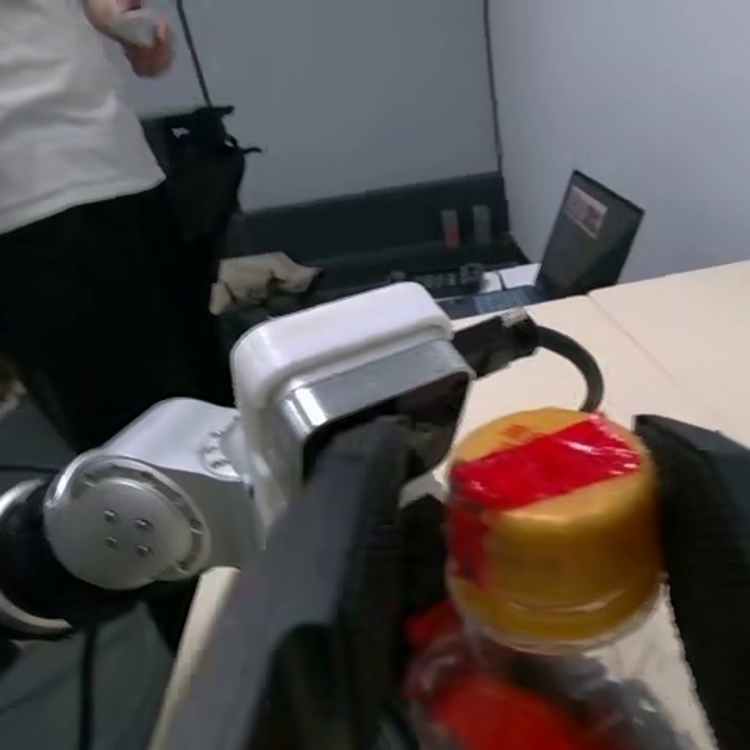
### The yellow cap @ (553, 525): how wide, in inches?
1.2in.

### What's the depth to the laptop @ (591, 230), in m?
0.925m.

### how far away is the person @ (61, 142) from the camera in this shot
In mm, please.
778mm.

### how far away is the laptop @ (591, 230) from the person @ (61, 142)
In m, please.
0.730m.

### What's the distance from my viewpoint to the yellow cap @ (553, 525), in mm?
83mm.

